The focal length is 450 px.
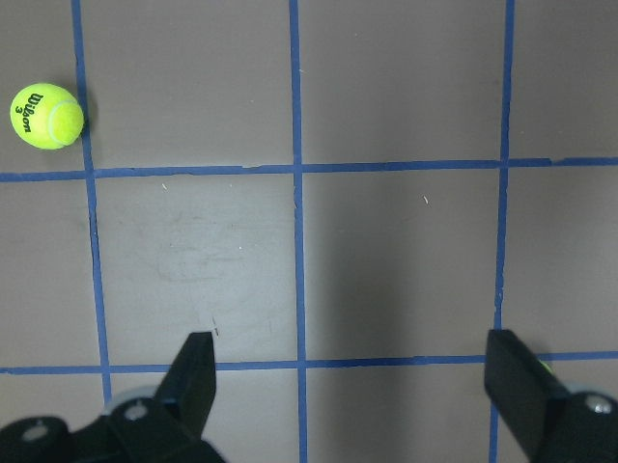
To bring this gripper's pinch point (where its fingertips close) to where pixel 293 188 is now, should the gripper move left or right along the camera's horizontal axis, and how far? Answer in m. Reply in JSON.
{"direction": "left", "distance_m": 0.039}

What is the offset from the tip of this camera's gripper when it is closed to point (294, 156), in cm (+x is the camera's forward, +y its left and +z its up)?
(35.9, 3.8, 12.2)

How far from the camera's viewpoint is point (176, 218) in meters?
0.526

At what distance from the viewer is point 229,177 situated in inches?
20.48

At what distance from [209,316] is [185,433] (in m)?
0.472

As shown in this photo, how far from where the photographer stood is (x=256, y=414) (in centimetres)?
56.1

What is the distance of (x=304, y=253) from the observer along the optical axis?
0.534 meters

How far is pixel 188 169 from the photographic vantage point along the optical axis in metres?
0.518

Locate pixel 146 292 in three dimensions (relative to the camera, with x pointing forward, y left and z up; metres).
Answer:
(0.537, 0.203, -0.075)

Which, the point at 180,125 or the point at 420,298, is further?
the point at 420,298

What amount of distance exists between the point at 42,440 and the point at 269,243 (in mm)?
443

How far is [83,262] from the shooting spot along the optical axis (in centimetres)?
53.1

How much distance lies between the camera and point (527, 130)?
51.8 centimetres

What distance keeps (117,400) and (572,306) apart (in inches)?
22.40

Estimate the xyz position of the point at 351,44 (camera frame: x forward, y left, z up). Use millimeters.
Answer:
(502, -39, 206)

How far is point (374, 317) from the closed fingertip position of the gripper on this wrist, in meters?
0.397

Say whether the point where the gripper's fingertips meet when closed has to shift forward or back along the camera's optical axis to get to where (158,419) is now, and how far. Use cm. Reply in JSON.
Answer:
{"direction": "back", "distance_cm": 6.2}

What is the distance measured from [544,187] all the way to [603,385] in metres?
0.264

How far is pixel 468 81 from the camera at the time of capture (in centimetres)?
51.0

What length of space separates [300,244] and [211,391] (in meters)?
0.393

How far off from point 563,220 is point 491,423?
26.8 centimetres

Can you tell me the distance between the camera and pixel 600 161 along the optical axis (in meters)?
0.525

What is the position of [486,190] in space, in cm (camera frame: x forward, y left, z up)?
(52.7, -19.8, 4.6)

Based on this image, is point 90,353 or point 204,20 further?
point 90,353

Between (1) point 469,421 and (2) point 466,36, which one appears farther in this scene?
(1) point 469,421
